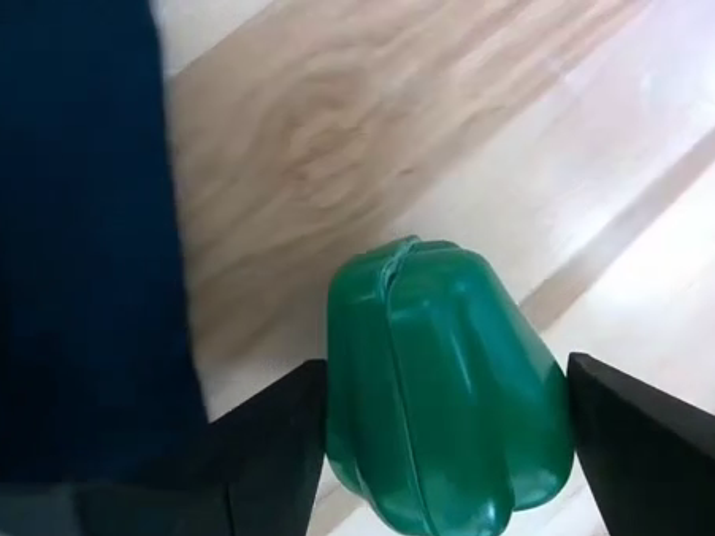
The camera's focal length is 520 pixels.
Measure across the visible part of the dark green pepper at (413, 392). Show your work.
Real span ~ 4.3 cm
Endpoints: (330, 392), (566, 392)
Span in the image = 566 - 330 = 236 px
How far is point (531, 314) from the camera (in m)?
0.141
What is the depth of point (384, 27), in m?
0.095
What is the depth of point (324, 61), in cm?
9.2
